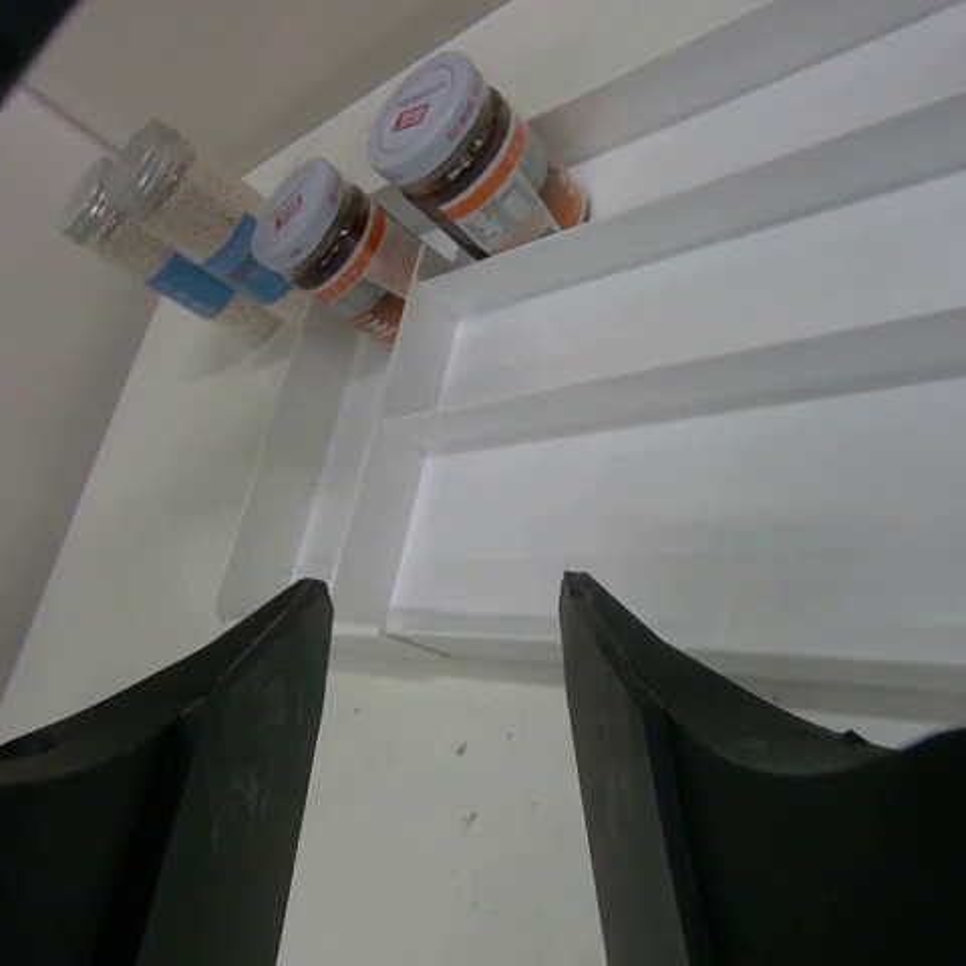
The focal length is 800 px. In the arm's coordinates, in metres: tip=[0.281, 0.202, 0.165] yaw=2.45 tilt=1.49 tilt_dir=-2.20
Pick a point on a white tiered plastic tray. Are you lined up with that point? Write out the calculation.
White tiered plastic tray: at (751, 401)
Going straight down, the gripper lands at: (768, 750)
Offset right in the picture: about 0.025 m (measured in the arm's xy plane; from this camera angle, the point appears left of the landing spot)
Offset up in the picture: about 0.118 m
Picture right, in the arm's axes = (cos(yaw), sin(yaw)) = (cos(2.45), sin(2.45)) = (-0.770, 0.638)
Picture up, in the arm's axes = (-sin(yaw), cos(yaw)) = (-0.638, -0.770)
Move = offset right * picture right + offset up * picture up = 0.025 * (-0.770, 0.638) + 0.118 * (-0.638, -0.770) = (-0.095, -0.075) m
Goal = tip + move = (0.281, 0.202) + (-0.095, -0.075) = (0.186, 0.127) m
Length of the move = sqrt((-0.095)^2 + (-0.075)^2) = 0.121 m
Lined up (within 0.02 m)? 0.121 >= 0.02, so no
